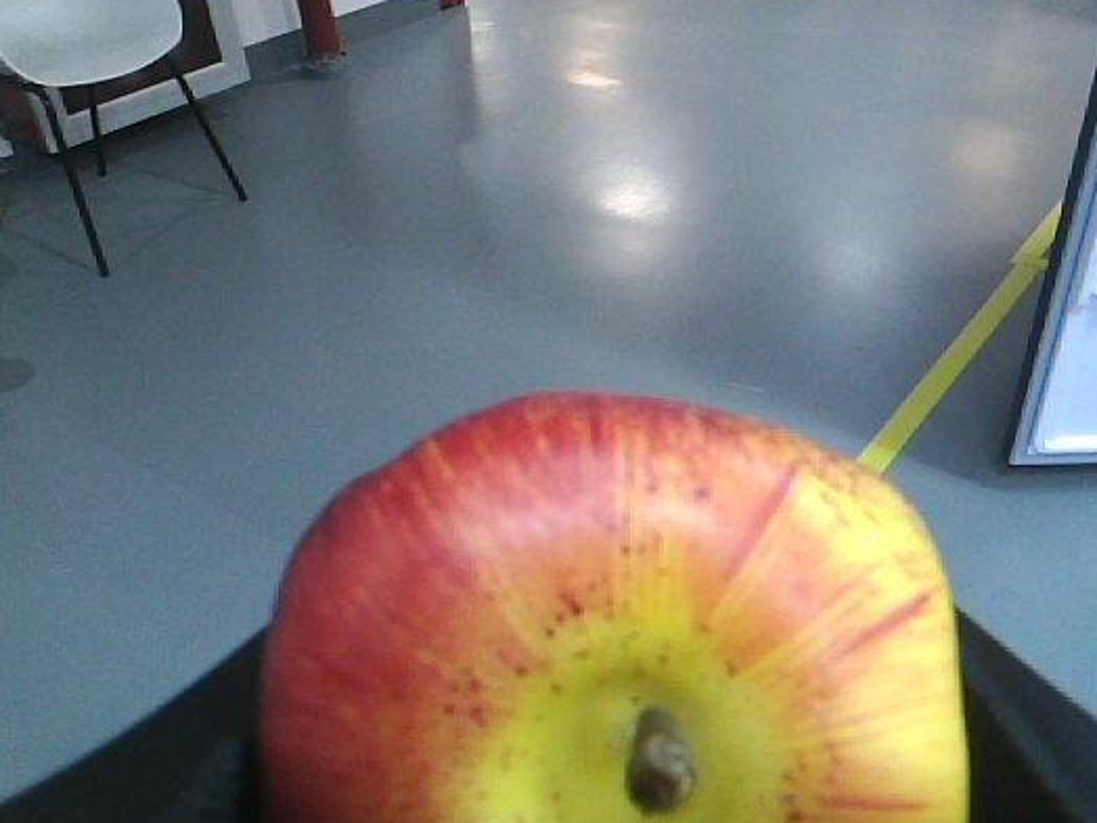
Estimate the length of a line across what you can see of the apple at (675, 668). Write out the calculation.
Actual size ≈ 6.0 cm
Opposite edges: (264, 668), (957, 668)
Size in pixels = 957 − 264 = 693 px
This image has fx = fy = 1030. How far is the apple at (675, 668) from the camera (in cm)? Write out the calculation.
Distance = focal length × actual size ÷ size in pixels = 1030 × 6.0 ÷ 693 = 8.9 cm
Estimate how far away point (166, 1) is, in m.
2.593
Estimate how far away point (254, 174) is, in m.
3.010
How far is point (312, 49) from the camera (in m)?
3.636
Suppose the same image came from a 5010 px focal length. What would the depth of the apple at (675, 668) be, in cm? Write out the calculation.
Distance = focal length × actual size ÷ size in pixels = 5010 × 6.0 ÷ 693 = 43.4 cm
